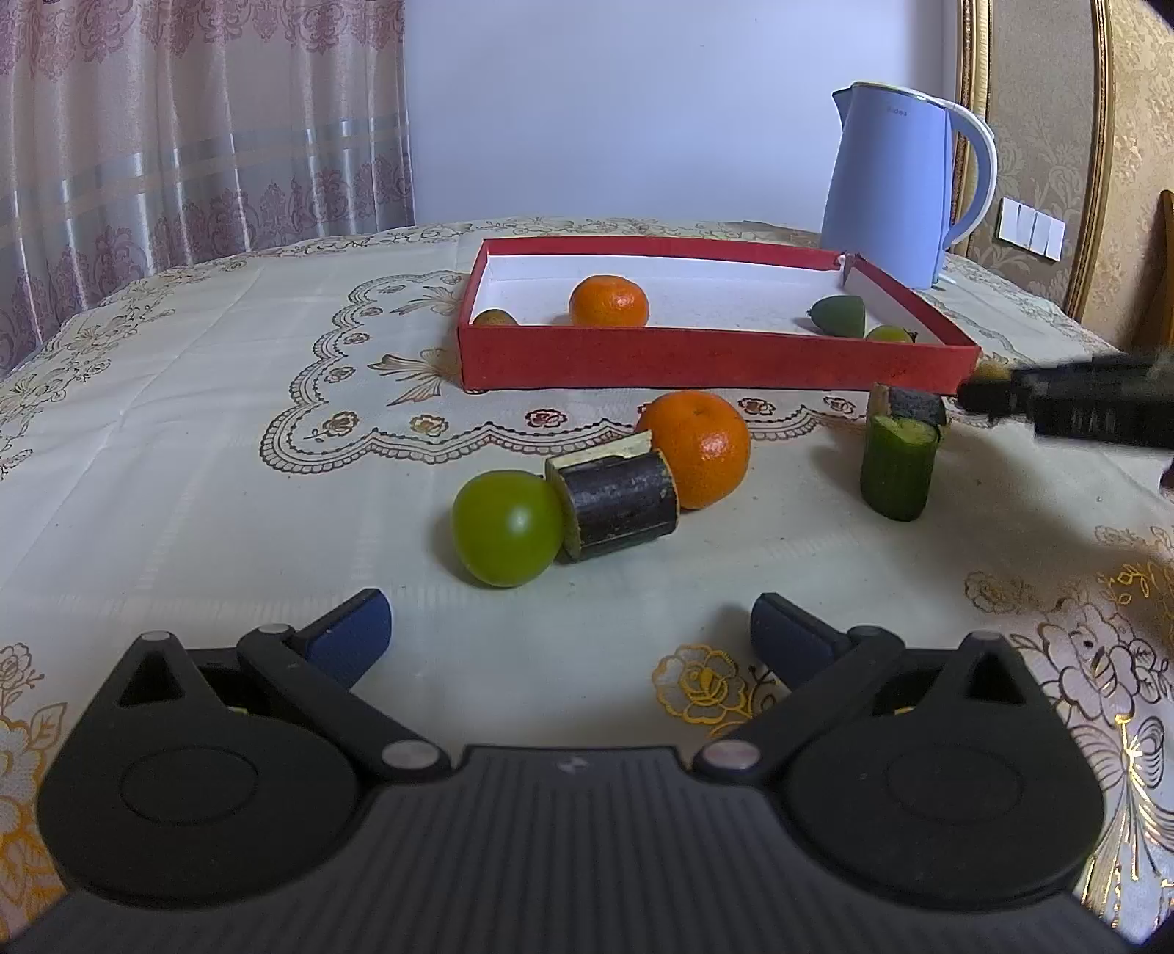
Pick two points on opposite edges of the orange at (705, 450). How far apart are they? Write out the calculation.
Real size ~ 4.1 cm
Opposite edges: (674, 392), (729, 494)
Size in the image = sqrt((729 - 674)**2 + (494 - 392)**2) = 116 px
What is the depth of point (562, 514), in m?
0.159
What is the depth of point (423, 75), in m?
1.001
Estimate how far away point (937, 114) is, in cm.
39.1
